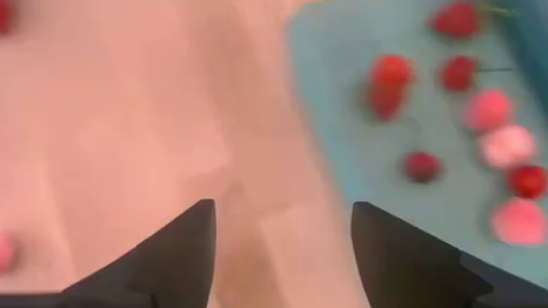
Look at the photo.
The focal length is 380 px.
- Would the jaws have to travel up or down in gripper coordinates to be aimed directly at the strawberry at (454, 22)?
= up
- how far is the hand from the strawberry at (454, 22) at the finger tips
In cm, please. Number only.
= 26.8
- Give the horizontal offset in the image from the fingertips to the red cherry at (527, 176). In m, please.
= right by 0.186
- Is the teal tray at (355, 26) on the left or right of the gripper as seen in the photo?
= right
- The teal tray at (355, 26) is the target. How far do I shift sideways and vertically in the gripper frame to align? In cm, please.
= right by 6.9, up by 5.2
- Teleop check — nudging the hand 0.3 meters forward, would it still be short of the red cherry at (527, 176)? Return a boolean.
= false
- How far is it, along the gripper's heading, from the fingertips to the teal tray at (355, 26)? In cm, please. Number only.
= 20.7
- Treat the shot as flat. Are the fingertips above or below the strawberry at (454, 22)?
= below
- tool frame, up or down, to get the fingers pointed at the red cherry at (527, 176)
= down
